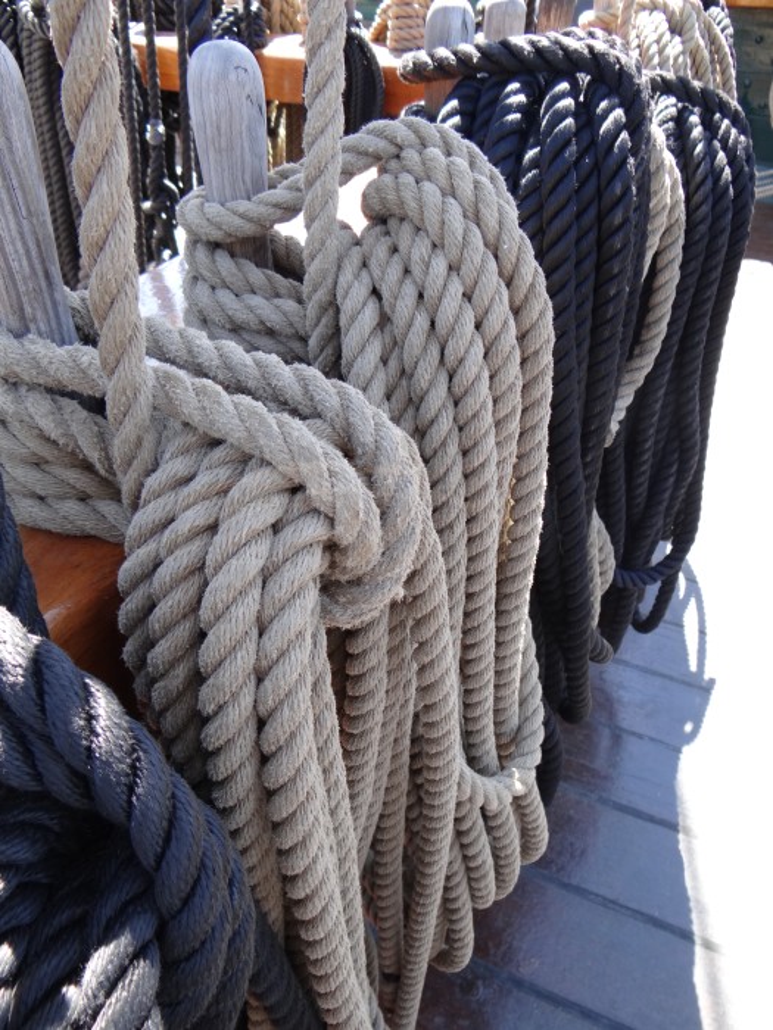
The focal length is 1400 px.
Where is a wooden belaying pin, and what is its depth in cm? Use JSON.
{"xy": [230, 131], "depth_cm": 93.2}
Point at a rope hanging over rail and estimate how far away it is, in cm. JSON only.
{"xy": [683, 356], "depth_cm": 150.1}
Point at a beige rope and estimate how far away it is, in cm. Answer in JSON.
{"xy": [468, 450], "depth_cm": 96.8}
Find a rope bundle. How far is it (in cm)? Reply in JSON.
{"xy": [589, 284], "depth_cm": 113.9}
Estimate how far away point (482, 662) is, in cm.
108.2
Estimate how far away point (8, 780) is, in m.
0.710
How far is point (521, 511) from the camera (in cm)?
108.8
